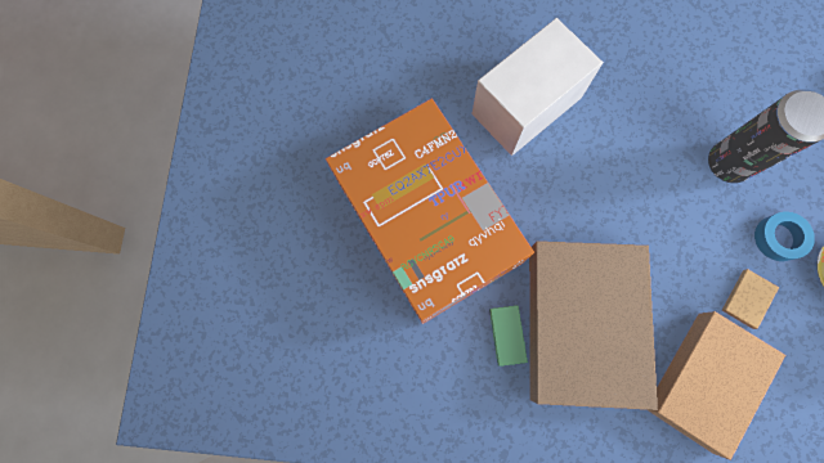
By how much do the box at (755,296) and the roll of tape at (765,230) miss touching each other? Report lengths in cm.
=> 2.8
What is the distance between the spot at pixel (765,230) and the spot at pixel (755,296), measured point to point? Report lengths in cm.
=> 7.4
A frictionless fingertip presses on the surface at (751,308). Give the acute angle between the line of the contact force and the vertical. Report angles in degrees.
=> 0
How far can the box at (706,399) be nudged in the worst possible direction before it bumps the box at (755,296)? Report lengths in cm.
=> 1.7
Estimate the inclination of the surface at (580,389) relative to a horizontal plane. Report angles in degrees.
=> 0
